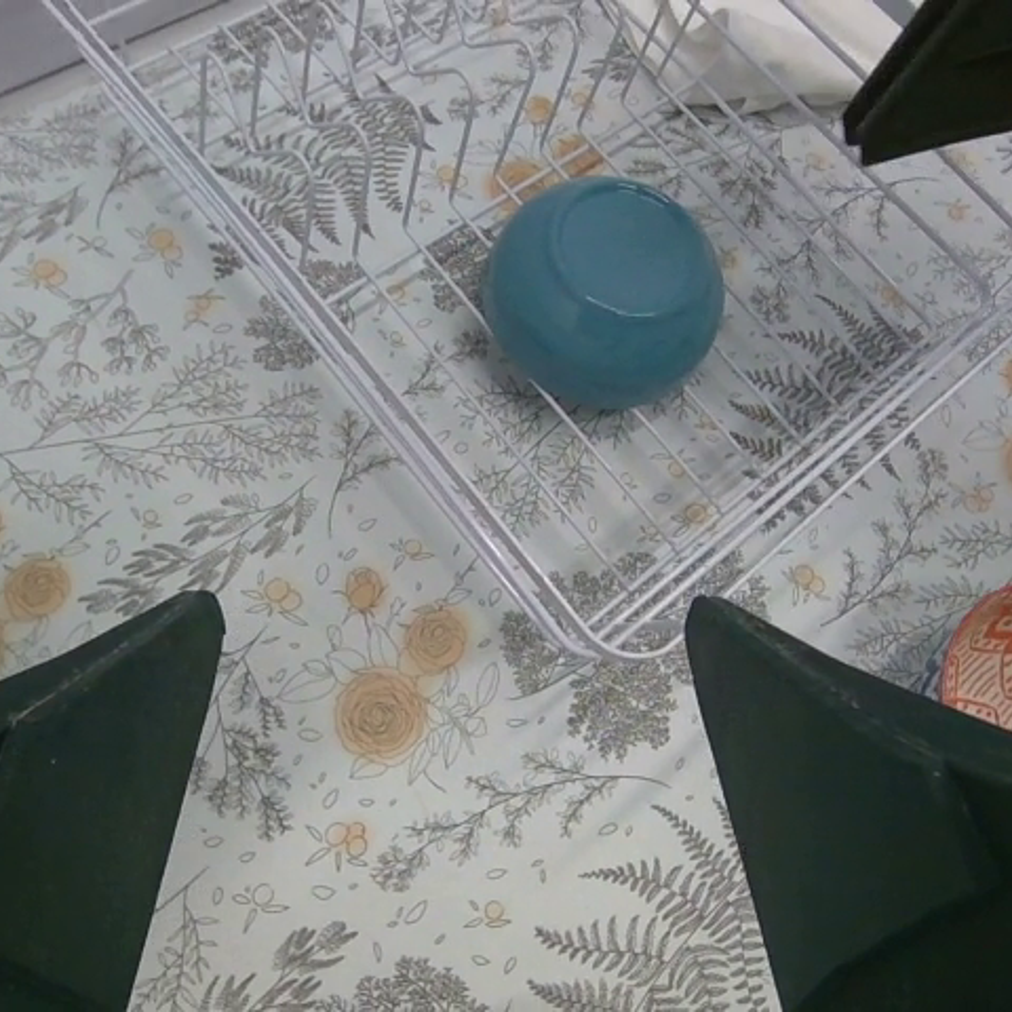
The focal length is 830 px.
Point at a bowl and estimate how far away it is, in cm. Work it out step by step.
Position in the image: (599, 285)
Endpoints: (521, 208), (688, 375)
Apparent size = √((688 − 521)² + (375 − 208)²) = 236 px
Physical size ≈ 10.8 cm
Depth = focal length × physical size / apparent size = 830 × 10.8 / 236 = 38.0 cm
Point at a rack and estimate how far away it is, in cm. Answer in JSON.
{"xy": [357, 142], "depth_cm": 45.2}
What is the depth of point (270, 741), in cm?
35.2
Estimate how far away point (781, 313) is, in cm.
44.6
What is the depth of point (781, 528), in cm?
40.8
